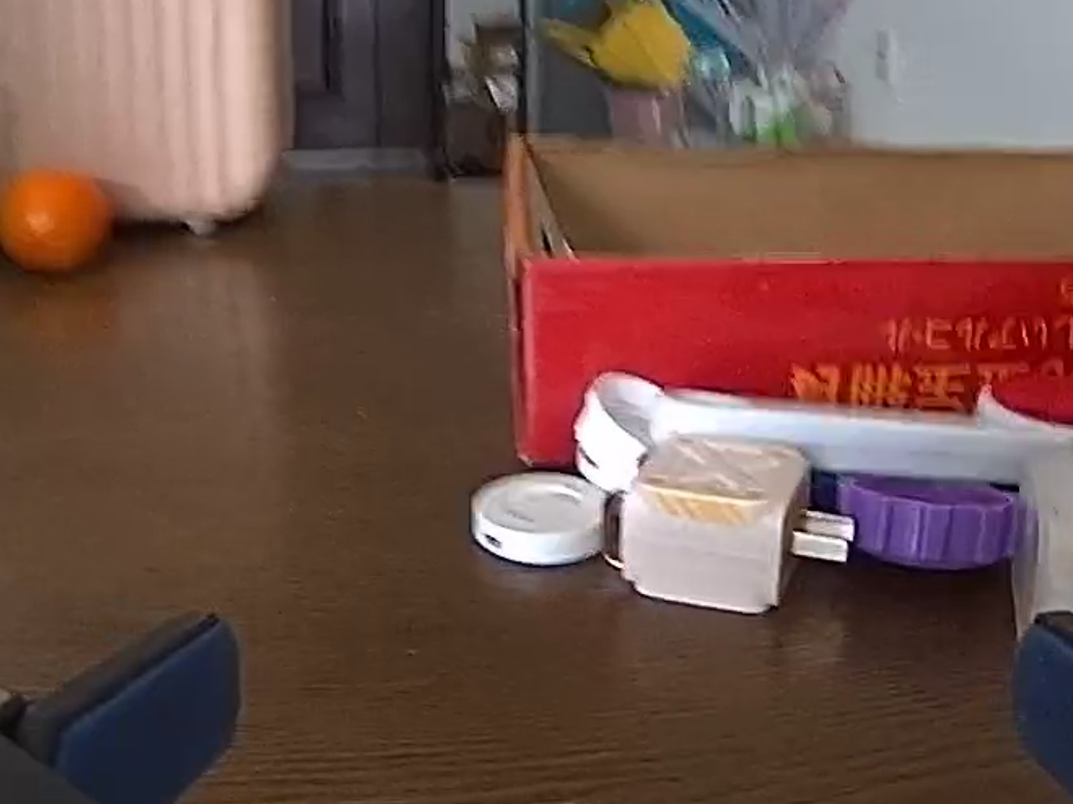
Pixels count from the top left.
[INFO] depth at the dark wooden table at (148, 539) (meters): 0.342
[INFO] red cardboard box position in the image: (941, 318)
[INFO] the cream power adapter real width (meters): 0.064
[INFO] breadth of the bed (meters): Can't see any bed
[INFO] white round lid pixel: (536, 521)
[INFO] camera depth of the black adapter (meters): No black adapter in this image
